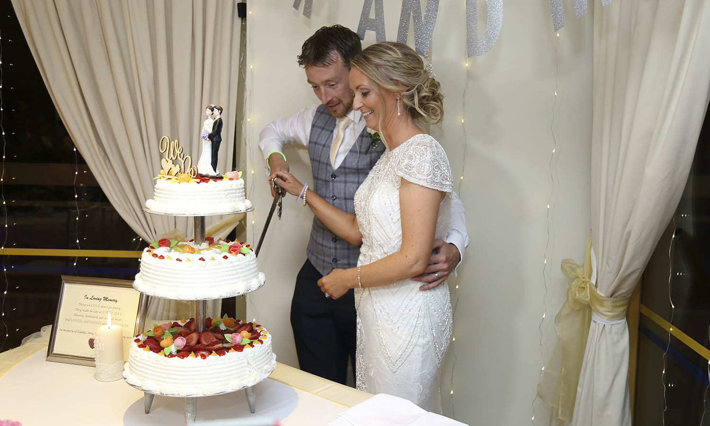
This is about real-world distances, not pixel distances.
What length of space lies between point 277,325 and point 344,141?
1099 mm

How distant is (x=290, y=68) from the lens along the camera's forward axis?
284 centimetres

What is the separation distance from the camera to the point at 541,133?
251 centimetres

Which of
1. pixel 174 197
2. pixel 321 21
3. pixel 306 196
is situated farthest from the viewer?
pixel 321 21

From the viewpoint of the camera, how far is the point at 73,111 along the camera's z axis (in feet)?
9.48

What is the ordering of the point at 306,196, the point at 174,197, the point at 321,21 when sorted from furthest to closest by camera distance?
1. the point at 321,21
2. the point at 306,196
3. the point at 174,197

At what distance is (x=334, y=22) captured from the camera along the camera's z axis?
2.74 m

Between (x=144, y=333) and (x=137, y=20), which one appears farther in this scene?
(x=137, y=20)

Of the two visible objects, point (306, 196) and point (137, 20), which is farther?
point (137, 20)

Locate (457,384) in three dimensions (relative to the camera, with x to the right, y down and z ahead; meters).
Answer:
(0.48, 0.80, 2.74)

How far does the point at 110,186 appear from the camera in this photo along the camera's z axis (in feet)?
9.57

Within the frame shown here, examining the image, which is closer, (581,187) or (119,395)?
(119,395)

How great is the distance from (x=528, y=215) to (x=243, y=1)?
1.72 m

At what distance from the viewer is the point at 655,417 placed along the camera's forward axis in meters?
2.21

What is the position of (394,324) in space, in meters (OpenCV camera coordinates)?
(0.13, 0.37, 1.93)

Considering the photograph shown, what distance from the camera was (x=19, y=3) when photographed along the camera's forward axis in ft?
9.23

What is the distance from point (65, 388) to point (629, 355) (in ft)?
6.53

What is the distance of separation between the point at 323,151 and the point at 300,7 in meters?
0.82

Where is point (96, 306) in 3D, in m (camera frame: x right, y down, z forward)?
(-0.85, 0.31, 1.93)

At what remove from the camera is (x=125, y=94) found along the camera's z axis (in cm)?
285

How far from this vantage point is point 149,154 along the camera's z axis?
2904mm

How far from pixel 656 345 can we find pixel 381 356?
3.56ft

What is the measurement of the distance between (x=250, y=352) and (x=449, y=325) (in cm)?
84
